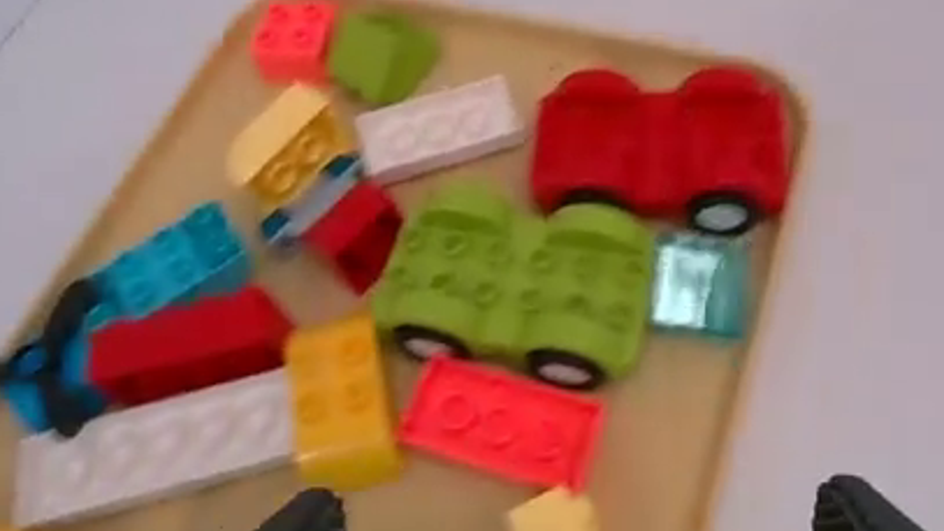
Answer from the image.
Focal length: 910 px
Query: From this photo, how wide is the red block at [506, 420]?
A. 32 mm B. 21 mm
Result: A
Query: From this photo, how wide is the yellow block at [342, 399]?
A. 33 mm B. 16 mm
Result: A
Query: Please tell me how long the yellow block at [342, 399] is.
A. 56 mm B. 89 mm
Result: A
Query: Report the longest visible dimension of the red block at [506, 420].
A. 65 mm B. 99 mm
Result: A
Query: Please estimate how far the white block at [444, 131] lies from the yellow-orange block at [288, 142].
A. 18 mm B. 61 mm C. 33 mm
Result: B
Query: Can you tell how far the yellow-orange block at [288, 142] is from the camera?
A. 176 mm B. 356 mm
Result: B
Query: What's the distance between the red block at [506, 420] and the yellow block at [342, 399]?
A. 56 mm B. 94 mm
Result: A
